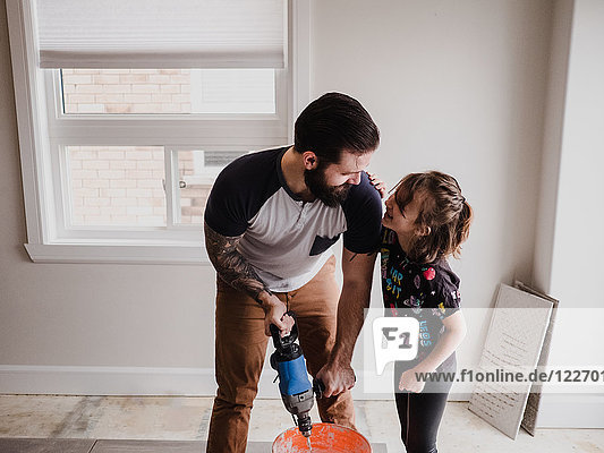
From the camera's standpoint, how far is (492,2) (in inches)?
86.5

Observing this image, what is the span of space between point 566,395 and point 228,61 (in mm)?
2082

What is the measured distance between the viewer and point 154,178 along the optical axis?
2491mm

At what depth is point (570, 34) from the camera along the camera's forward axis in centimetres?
207

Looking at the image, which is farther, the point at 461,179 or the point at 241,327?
the point at 461,179

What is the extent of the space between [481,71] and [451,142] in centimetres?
31

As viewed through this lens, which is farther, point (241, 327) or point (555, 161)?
point (555, 161)

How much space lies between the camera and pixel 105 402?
2.52 metres

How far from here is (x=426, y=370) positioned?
5.11 feet

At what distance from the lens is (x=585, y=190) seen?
2.18m

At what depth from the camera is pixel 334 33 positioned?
2229 mm

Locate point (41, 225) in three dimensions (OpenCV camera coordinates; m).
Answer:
(-1.19, 0.00, 2.41)

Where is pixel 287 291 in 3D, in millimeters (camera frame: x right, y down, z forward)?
(-50, 218, 1779)

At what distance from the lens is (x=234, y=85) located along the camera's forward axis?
240 cm

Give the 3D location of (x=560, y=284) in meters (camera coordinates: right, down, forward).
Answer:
(1.09, 0.25, 2.25)

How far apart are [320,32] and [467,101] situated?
69 centimetres

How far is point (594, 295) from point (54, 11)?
2583 millimetres

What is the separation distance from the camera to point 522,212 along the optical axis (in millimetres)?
2369

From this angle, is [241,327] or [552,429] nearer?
[241,327]

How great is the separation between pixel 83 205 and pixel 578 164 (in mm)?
2210

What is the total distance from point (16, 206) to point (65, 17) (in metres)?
0.87
